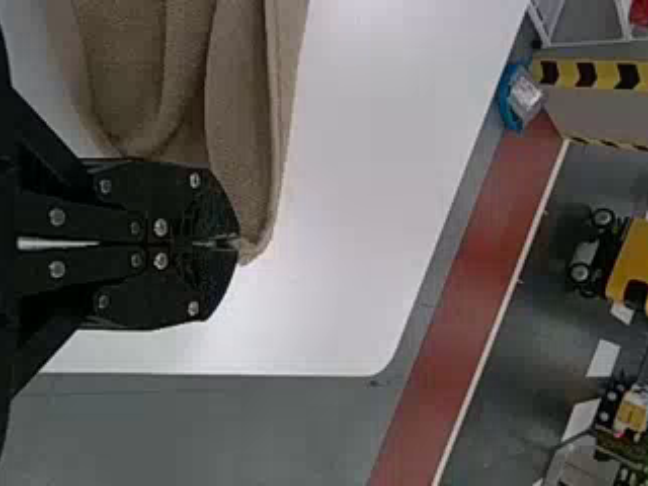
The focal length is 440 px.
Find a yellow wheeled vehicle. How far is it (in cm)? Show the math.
Position in the image: (624, 262)
Edges: (612, 300), (638, 219)
Apparent size = √((638 − 612)² + (300 − 219)²) = 85 px
True size ≈ 72.3 cm
Distance from the camera = focal length × true size / apparent size = 440 × 72.3 / 85 = 374.3 cm
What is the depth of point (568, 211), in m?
3.506
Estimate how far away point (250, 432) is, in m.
1.548
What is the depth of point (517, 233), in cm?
284.3
